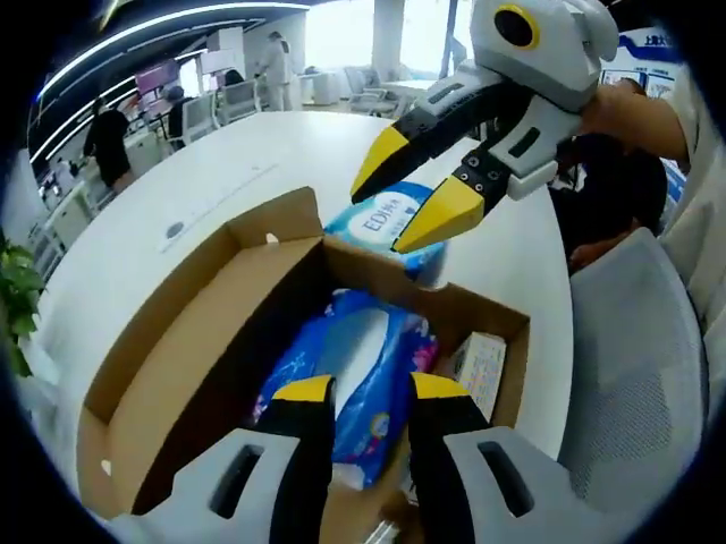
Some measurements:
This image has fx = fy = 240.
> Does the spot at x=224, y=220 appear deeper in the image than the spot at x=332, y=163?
Nope
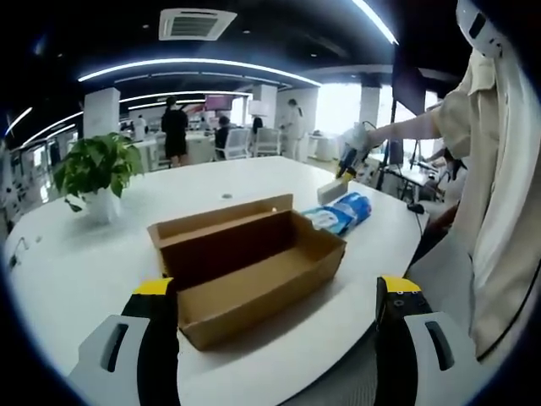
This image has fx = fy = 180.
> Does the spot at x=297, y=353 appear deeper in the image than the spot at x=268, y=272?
Nope
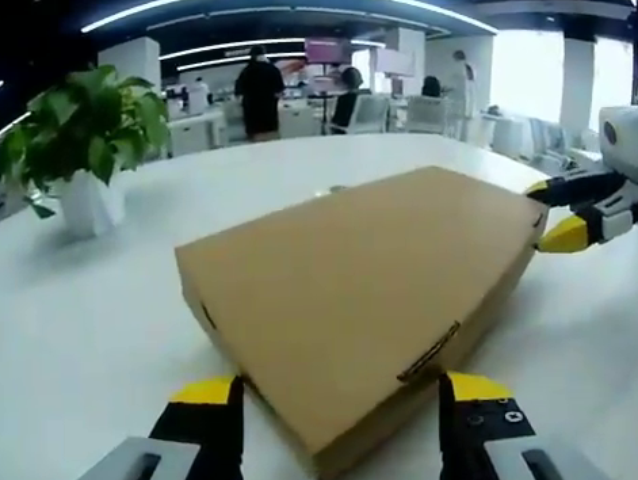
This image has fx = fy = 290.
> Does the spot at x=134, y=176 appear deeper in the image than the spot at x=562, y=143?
Nope
